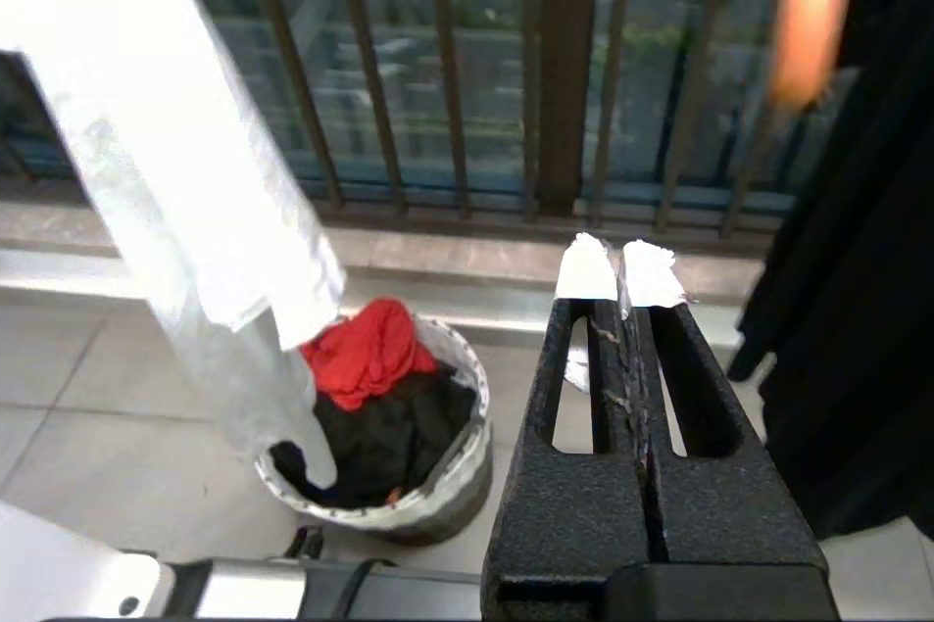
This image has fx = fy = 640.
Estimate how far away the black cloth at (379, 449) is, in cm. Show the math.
Real size ≈ 15.2 cm
Opposite edges: (368, 400), (390, 495)
Apparent size = √((390 − 368)² + (495 − 400)²) = 98 px
Distance from the camera = focal length × real size / apparent size = 640 × 15.2 / 98 = 99.3 cm
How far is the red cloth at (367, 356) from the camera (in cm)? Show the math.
Real size ≈ 13.5 cm
Opposite edges: (349, 320), (385, 393)
Apparent size = √((385 − 349)² + (393 − 320)²) = 81 px
Distance from the camera = focal length × real size / apparent size = 640 × 13.5 / 81 = 106.7 cm
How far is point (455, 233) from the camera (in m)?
1.285
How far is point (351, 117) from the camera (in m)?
1.171
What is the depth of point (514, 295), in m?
1.311
